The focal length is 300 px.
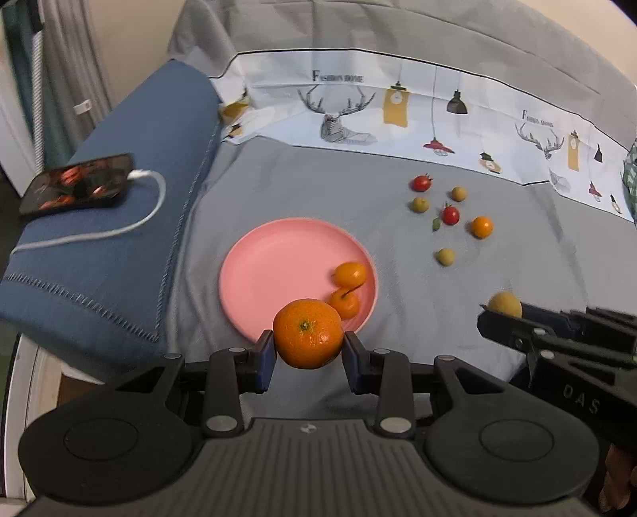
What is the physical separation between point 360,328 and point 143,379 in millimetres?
285

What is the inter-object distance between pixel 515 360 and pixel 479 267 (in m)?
0.161

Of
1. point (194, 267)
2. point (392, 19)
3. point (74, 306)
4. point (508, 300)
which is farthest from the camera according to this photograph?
point (392, 19)

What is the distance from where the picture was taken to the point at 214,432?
5.7cm

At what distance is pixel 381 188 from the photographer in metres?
0.514

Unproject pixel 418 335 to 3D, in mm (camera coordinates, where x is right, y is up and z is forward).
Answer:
(138, -88, 357)

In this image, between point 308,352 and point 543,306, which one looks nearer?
point 308,352

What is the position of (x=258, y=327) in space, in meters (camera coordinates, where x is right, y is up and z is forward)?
(-0.063, -0.072, 0.345)

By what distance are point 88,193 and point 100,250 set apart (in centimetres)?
7.0

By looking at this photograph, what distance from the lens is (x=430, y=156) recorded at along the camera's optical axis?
0.582m

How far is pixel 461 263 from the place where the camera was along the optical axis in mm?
427

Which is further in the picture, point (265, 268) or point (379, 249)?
point (379, 249)

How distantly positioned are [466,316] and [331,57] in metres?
0.607

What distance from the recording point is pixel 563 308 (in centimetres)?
37.8

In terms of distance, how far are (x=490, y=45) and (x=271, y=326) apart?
2.755 ft

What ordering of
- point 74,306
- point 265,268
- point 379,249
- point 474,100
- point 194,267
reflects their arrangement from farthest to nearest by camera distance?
point 474,100, point 379,249, point 265,268, point 194,267, point 74,306

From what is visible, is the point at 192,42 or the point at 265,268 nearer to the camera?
the point at 265,268

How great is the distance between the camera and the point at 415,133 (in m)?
0.622

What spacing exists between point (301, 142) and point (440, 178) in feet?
0.970

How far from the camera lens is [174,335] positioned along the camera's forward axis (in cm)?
31.4

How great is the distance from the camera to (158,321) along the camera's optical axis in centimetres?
30.5

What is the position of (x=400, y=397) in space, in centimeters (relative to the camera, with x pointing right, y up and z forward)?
(2.4, -3.5, 7.2)

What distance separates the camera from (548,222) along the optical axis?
1.613 feet
